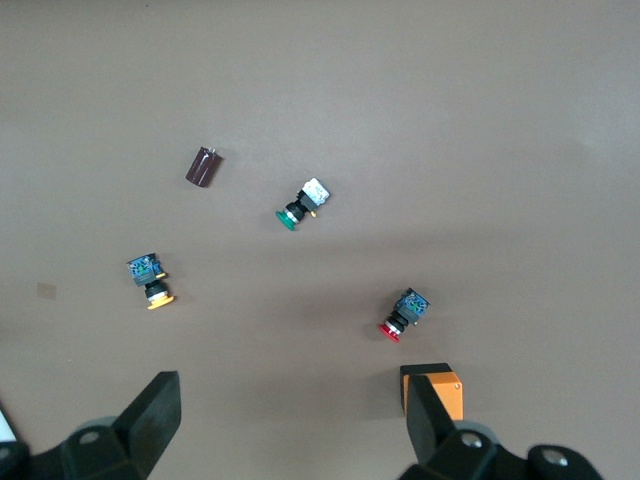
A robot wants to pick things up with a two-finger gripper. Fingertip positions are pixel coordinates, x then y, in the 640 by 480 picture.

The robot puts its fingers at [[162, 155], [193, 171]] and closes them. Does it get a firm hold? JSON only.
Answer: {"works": false, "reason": "finger_hits_object"}

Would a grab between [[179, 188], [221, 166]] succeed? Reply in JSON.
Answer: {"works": false, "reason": "slips"}

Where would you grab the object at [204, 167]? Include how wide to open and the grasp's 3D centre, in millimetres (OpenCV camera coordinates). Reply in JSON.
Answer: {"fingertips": [[190, 159], [221, 176]], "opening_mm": 50, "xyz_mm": [-169, -107, 559]}

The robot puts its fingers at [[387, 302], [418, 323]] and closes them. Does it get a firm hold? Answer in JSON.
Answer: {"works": true}

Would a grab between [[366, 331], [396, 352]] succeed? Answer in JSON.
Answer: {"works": false, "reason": "misses"}

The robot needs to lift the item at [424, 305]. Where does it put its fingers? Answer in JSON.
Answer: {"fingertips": [[380, 309], [432, 311]]}

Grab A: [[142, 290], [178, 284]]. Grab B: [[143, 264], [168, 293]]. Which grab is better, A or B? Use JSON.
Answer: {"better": "A", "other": "too_narrow"}

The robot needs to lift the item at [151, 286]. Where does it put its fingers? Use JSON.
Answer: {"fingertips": [[139, 253], [174, 302]]}

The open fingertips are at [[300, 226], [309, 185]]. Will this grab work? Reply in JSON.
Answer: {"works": false, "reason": "finger_hits_object"}

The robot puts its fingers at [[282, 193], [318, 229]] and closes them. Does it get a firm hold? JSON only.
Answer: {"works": true}

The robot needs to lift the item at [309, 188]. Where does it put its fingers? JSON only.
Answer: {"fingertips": [[291, 191], [319, 221]]}

